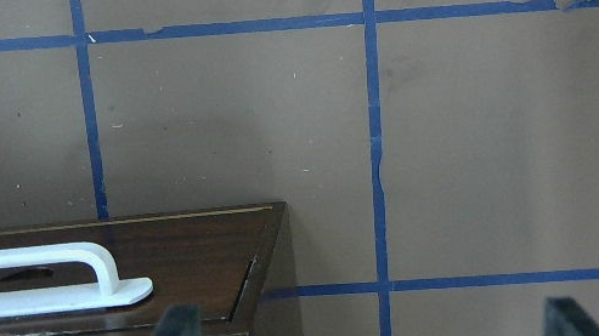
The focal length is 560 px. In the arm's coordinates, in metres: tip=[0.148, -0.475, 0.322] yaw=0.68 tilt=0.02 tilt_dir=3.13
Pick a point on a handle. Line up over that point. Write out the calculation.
Handle: pixel (111, 291)
Where the gripper would land: (348, 140)
Offset right in the image ≈ -0.144 m
Offset up in the image ≈ -0.062 m
Image right, in the arm's axes = (cos(yaw), sin(yaw)) = (cos(0.68), sin(0.68)) = (0.778, 0.629)
Image up, in the arm's axes = (-sin(yaw), cos(yaw)) = (-0.629, 0.778)
Move = offset right * image right + offset up * image up = -0.144 * (0.778, 0.629) + (-0.062) * (-0.629, 0.778) = (-0.073, -0.139) m
New position = tip + move = (0.148, -0.475) + (-0.073, -0.139) = (0.075, -0.614) m
Length of the move = sqrt((-0.073)^2 + (-0.139)^2) = 0.157 m
Already lined up (within 0.02 m)? 0.157 >= 0.02, so no
